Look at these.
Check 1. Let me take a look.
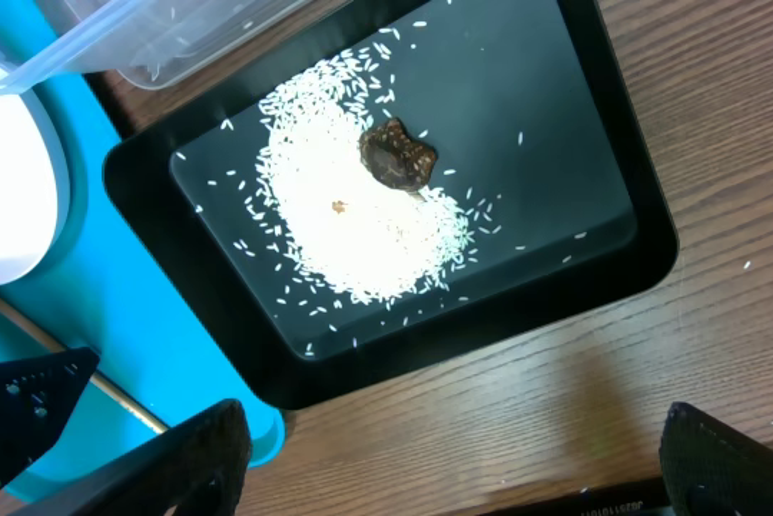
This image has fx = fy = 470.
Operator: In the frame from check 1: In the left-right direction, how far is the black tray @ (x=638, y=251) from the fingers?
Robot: Right: 10.6 centimeters
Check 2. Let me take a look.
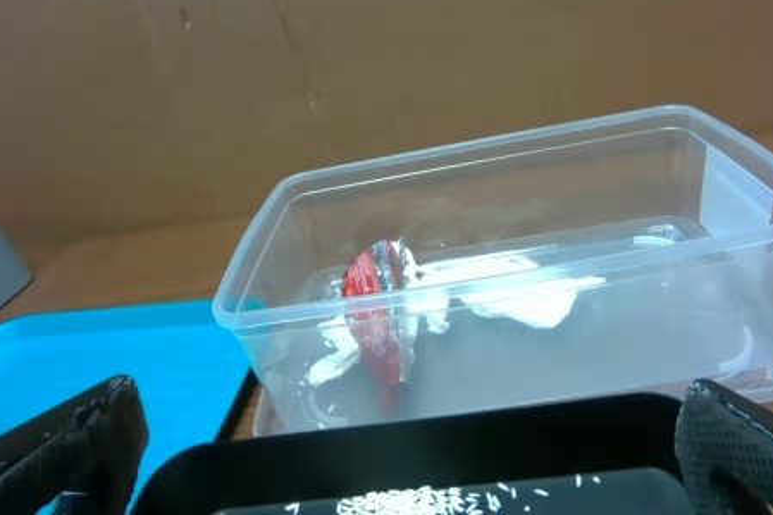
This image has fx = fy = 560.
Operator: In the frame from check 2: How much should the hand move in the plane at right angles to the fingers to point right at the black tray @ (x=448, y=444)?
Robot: Right: 1.9 centimeters, down: 15.5 centimeters
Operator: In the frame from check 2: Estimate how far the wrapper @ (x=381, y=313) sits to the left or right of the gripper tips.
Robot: Left: 1.4 centimeters
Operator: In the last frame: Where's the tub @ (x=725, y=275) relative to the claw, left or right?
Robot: Right
